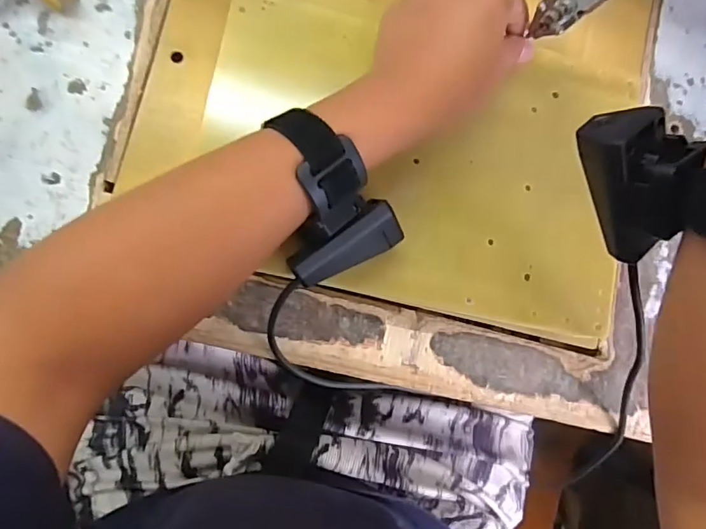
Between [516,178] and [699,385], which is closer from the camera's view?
[699,385]

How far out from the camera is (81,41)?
0.34m

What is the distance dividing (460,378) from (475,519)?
16.3 cm

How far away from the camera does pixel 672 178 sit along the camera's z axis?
0.659 ft

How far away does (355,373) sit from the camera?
349 millimetres

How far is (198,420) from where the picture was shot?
1.380 feet

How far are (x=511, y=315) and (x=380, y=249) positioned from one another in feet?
0.35

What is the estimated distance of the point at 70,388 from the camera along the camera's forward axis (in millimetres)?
207

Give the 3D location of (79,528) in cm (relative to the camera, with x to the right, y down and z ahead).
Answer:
(-21.7, 20.9, 38.8)

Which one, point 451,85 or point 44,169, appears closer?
point 451,85

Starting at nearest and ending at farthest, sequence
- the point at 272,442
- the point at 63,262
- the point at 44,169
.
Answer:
the point at 63,262, the point at 44,169, the point at 272,442

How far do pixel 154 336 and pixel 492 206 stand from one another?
23.0 cm

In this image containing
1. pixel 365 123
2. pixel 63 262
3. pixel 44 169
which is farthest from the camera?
pixel 44 169

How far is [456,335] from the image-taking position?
0.36 metres

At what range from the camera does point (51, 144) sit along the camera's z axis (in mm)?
328

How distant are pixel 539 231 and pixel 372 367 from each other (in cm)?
15.1

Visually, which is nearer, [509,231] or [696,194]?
[696,194]

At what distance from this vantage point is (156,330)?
0.765 feet

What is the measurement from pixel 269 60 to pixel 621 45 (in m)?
0.29

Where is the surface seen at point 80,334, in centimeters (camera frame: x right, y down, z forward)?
(-11.2, 2.9, 20.1)

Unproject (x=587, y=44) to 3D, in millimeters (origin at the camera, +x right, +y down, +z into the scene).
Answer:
(189, -177, 394)

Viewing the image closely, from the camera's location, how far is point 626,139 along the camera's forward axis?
21.0cm

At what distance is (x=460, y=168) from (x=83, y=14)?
0.929 feet
